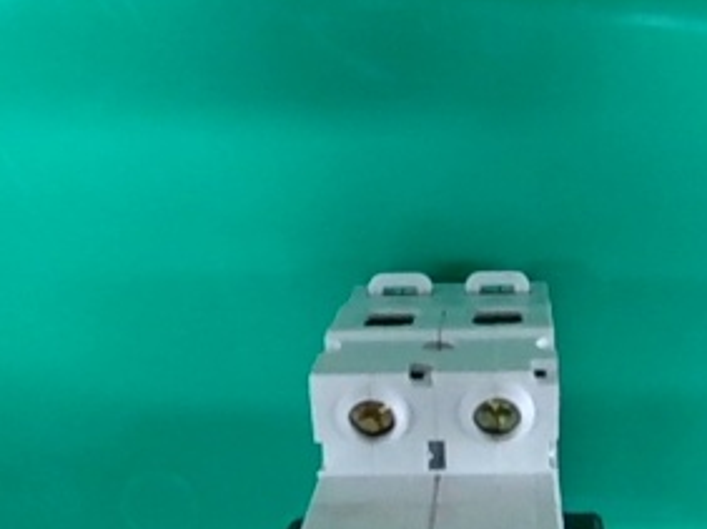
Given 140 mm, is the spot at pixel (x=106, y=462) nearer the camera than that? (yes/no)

No.

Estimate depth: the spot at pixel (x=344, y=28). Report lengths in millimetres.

About 168 mm from the camera.

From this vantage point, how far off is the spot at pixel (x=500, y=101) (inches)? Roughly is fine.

7 in or so.

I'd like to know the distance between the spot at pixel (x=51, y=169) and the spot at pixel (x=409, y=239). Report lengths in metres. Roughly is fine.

Estimated: 0.07 m.

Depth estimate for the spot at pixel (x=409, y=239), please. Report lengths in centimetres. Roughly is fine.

18 cm or so.

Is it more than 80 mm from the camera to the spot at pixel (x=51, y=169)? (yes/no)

Yes.

